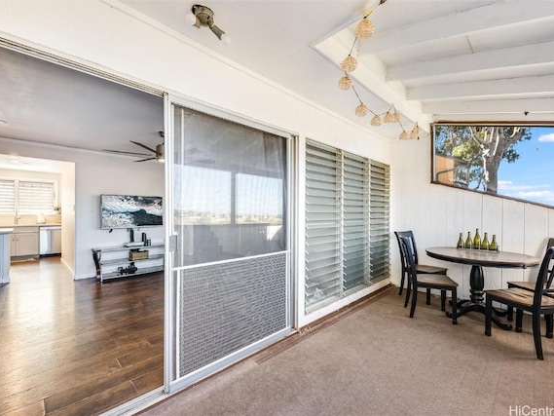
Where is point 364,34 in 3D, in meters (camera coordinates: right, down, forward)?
(0.50, -1.00, 1.55)

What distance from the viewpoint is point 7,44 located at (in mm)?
1316

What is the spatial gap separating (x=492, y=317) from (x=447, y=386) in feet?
5.25

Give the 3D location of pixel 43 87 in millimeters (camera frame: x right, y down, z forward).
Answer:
(-2231, -1152, 2574)

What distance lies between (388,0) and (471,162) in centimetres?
315

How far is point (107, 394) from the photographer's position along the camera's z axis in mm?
1912

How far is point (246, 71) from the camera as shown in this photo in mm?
2328

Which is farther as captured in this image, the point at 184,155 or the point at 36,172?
the point at 36,172

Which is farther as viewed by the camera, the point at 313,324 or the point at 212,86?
the point at 313,324

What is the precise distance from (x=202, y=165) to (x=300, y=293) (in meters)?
1.70

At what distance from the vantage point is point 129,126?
3.76 meters

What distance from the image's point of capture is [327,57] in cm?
208

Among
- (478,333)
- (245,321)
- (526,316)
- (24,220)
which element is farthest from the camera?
(24,220)

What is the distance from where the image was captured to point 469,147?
401 cm

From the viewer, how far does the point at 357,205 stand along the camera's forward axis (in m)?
3.85

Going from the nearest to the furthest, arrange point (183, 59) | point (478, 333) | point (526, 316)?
point (183, 59)
point (478, 333)
point (526, 316)

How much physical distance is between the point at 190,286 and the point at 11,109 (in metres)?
3.28

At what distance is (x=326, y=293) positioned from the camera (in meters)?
3.32

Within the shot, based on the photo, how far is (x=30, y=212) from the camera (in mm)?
7574

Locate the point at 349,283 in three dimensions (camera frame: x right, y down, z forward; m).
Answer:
(0.99, 1.03, 3.72)

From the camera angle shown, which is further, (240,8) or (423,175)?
(423,175)

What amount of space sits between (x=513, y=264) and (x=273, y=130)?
2762mm

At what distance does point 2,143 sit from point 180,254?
4.92 meters
